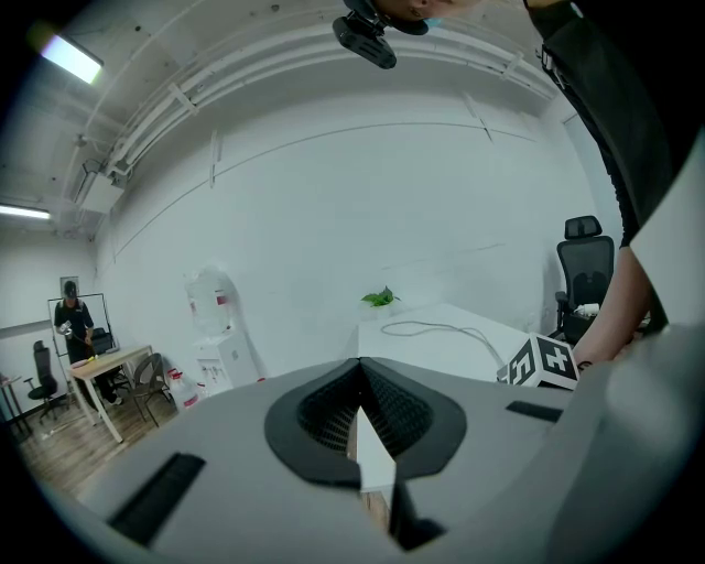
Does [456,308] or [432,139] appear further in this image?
[432,139]

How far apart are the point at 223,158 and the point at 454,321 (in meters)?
2.129

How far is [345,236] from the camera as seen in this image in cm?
106.6

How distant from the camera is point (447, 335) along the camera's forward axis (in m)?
0.612

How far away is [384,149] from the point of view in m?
1.023

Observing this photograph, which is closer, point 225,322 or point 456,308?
point 456,308

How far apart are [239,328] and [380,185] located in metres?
1.486

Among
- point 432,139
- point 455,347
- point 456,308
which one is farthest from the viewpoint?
point 432,139

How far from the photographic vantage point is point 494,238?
1.038m

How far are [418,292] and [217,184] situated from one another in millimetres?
1832

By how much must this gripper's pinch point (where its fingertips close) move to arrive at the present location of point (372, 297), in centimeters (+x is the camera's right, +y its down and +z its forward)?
(10.5, 5.7, 90.6)

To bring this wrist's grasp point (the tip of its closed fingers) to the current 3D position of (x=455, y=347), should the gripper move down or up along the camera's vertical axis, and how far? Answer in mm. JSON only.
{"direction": "down", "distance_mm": 186}

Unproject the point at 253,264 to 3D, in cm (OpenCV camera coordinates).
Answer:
(-72.6, -11.0, 109.2)

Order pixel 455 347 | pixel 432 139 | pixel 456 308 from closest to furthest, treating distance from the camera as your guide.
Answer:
pixel 455 347
pixel 456 308
pixel 432 139

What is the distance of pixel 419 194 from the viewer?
1.038m

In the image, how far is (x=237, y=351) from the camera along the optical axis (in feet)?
3.232

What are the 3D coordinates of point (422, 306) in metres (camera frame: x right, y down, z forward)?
(0.462, 0.182, 1.078)

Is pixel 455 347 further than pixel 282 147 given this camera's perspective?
No

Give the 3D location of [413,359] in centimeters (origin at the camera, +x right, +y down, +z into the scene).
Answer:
(20.1, 27.2, 51.9)

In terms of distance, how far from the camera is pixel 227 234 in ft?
3.558

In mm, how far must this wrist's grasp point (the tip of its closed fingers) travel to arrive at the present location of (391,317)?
963

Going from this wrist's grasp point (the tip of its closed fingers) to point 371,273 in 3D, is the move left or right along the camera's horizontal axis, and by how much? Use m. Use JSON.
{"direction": "right", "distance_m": 0.104}

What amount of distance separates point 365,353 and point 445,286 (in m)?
0.766

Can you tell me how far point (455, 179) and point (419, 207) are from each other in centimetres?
41.0

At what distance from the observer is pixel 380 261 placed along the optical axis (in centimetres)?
107.0

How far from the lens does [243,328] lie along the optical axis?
3.674ft

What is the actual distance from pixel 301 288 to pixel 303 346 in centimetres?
42.2
